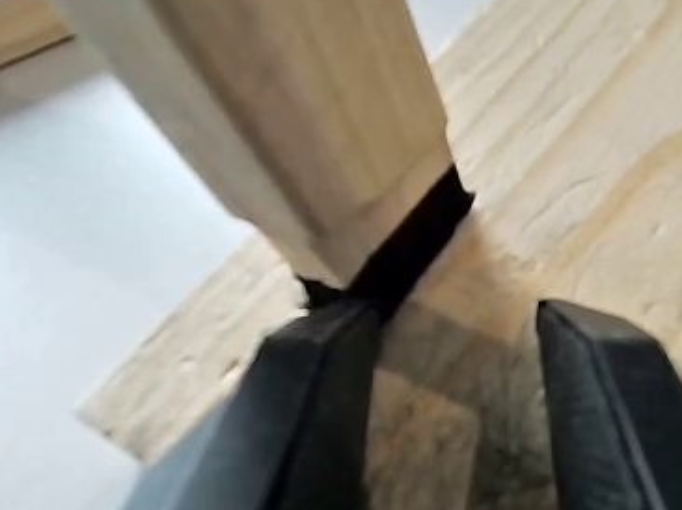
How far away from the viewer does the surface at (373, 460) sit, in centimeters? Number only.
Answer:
9.3
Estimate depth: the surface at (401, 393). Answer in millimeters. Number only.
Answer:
98
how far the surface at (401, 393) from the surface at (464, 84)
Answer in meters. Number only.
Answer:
0.082
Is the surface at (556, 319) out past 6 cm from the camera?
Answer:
Yes.
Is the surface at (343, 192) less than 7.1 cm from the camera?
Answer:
No.
